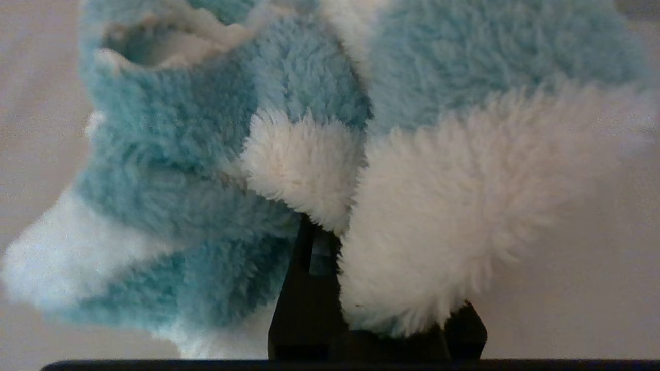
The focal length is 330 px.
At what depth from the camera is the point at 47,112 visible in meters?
0.17

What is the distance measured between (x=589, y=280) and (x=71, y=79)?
278 millimetres

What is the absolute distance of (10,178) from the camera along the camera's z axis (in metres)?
0.16

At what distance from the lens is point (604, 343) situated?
0.13 metres

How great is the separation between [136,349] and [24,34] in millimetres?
195

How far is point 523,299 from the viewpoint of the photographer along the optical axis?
140 millimetres

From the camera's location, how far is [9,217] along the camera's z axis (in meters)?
0.15

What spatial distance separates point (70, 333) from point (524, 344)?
18.8cm

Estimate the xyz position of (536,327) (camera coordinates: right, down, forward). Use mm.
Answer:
(85, 58, 136)

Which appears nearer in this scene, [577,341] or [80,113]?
[577,341]

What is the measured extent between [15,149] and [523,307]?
0.25 metres

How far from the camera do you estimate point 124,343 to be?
13.6 cm

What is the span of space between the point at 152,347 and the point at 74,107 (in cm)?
13.4

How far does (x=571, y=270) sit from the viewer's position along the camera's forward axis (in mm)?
142

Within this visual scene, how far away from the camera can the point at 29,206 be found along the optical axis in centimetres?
15.7

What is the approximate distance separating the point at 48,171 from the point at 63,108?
37mm

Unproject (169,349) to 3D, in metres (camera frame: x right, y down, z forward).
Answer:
(-0.067, 0.067, 0.136)

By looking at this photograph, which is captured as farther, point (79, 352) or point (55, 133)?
point (55, 133)

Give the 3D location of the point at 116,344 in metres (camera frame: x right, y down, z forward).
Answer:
(-0.089, 0.065, 0.136)

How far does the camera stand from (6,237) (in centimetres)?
15.2
